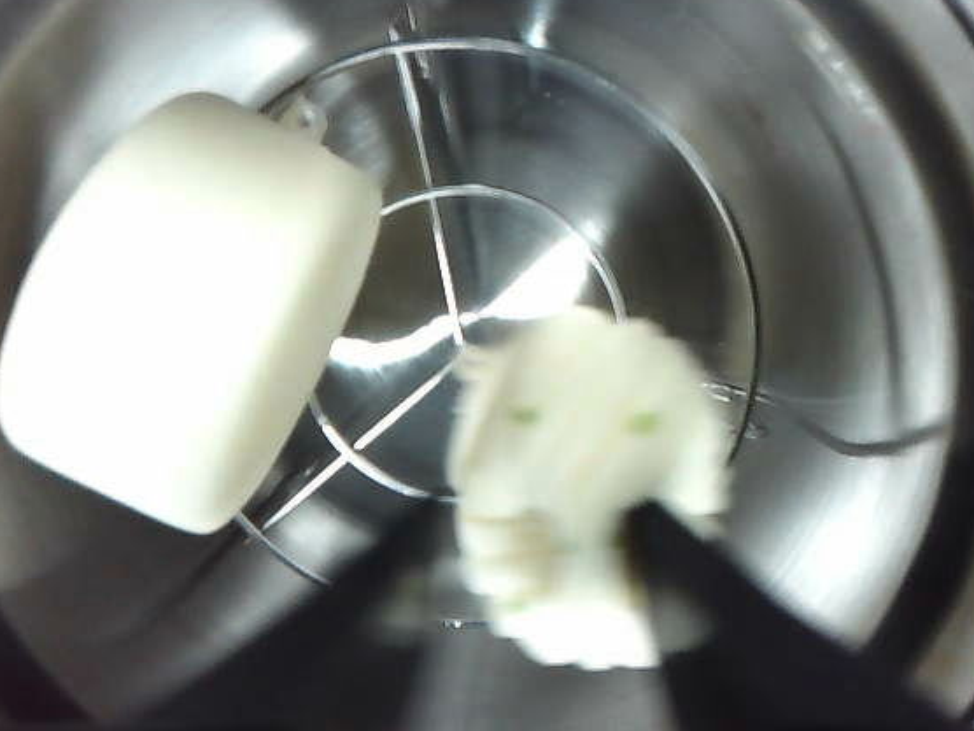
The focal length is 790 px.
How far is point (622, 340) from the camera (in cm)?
11.9
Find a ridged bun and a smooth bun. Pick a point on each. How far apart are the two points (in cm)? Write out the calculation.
Ridged bun: pixel (584, 486), depth ≈ 10.9 cm
Smooth bun: pixel (181, 309), depth ≈ 9.9 cm
Difference in the image plane ≈ 5.7 cm
Depth difference = 10.9 - 9.9 = 1.0 cm
Straight-line distance = √(difference in the image plane² + depth difference²) = √(5.7² + 1.0²) = 5.8 cm
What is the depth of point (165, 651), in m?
0.140
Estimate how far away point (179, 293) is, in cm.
9.9
